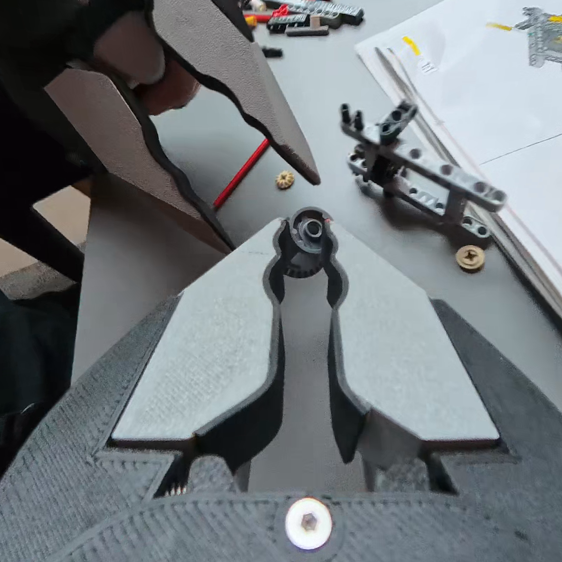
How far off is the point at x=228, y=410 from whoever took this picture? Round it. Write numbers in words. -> Seven centimetres.
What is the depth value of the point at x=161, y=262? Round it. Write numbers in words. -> Twenty-seven centimetres.
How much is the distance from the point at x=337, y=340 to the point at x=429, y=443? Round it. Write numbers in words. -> Three centimetres.
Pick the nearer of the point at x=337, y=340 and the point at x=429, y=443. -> The point at x=429, y=443.
